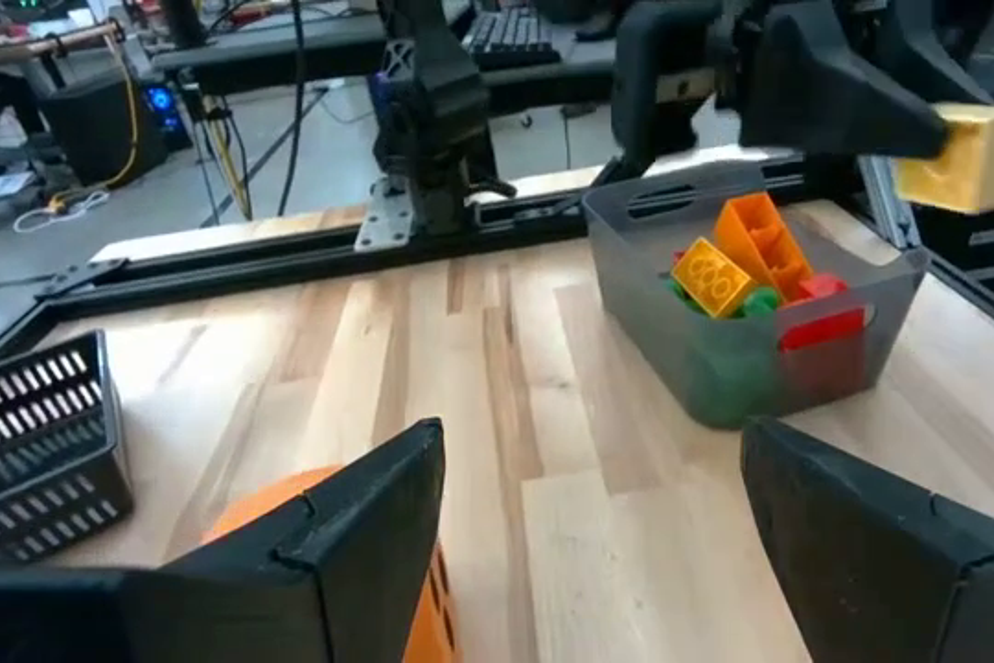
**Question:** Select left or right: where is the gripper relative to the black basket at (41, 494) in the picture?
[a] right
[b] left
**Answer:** [a] right

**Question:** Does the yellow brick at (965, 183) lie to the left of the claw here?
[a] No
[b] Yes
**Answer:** [a] No

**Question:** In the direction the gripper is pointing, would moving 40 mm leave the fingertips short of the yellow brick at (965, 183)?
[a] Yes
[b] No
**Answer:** [a] Yes

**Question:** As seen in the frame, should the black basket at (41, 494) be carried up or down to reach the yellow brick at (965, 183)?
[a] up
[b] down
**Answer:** [a] up

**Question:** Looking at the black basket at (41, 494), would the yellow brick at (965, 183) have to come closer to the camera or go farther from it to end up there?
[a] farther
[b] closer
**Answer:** [a] farther

